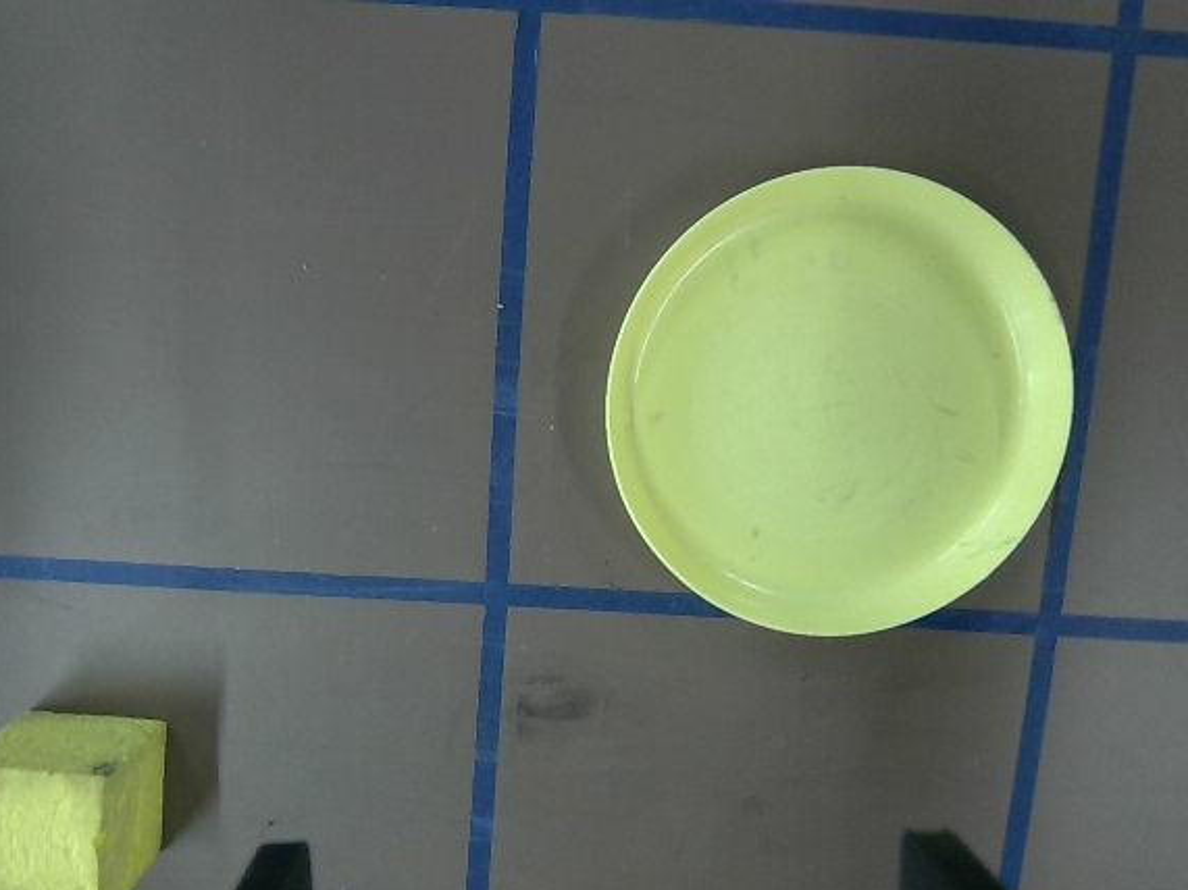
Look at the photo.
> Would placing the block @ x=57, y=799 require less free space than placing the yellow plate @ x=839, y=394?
yes
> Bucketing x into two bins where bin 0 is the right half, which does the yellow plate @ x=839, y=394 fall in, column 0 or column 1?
column 0
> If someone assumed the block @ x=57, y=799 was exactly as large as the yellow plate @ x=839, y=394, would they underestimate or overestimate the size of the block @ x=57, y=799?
overestimate
